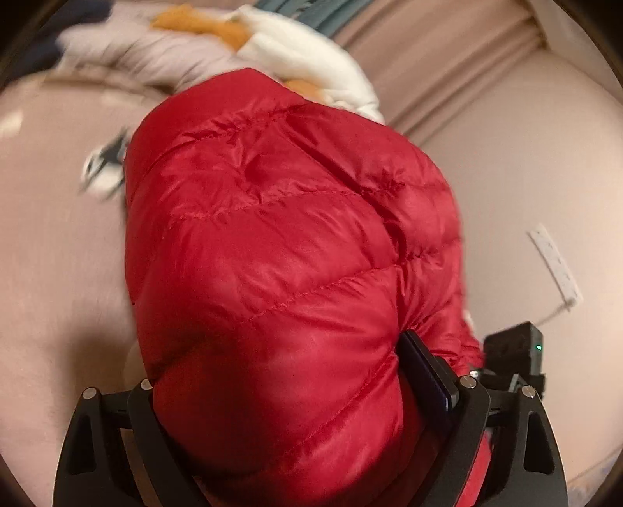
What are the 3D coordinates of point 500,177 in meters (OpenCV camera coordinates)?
(0.866, -0.414, 0.786)

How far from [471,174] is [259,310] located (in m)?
1.244

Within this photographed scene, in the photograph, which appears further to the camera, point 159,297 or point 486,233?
point 486,233

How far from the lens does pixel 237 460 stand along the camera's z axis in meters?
0.047

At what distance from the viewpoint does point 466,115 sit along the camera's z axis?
92.6 cm

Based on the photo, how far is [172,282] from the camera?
0.062m

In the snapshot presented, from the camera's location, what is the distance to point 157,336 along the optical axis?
6.4 centimetres

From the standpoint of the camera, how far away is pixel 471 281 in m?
0.858

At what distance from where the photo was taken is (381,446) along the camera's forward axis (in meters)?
0.063

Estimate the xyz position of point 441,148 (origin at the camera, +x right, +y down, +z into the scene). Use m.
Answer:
(0.711, -0.647, 1.048)

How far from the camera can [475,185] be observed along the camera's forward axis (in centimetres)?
88.9

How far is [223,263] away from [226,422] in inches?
1.68

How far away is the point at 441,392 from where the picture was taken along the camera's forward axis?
6.8 cm

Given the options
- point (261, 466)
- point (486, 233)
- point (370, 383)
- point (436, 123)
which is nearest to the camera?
point (261, 466)

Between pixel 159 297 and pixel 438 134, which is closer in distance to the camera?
pixel 159 297

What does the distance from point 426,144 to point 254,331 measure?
4.773 ft

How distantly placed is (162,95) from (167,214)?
0.750 ft
